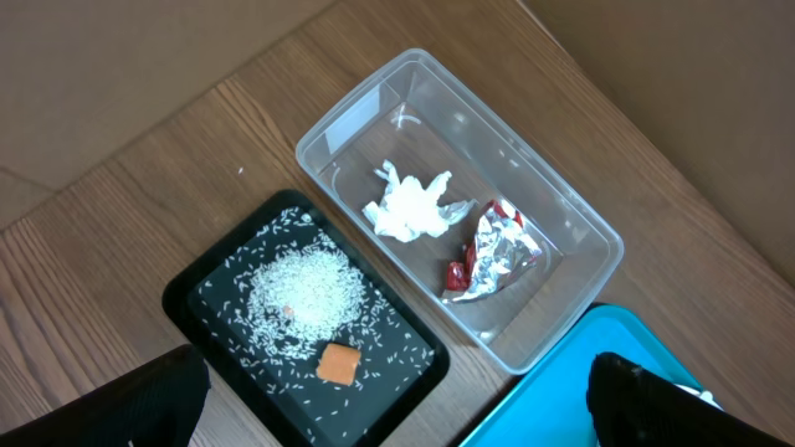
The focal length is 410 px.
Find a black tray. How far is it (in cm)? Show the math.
Location: (363, 409)
Opposite edges: (239, 395), (374, 271)
Apparent size = sqrt((374 - 239)^2 + (395 - 271)^2) = 183 px
Actual size: about 19.8 cm
Distance = focal length * actual size / apparent size = 410 * 19.8 / 183 = 44.4 cm
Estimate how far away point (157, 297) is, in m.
0.45
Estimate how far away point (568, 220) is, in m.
0.45
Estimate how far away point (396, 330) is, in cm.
46.7
